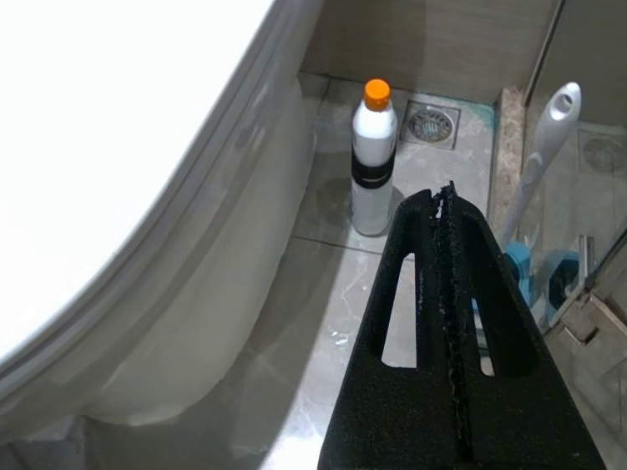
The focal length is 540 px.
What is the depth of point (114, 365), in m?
0.399
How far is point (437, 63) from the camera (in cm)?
95.2
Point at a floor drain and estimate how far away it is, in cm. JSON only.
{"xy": [432, 120], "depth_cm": 97.9}
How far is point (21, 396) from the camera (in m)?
0.326
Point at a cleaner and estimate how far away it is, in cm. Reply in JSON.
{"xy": [376, 114], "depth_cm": 66.2}
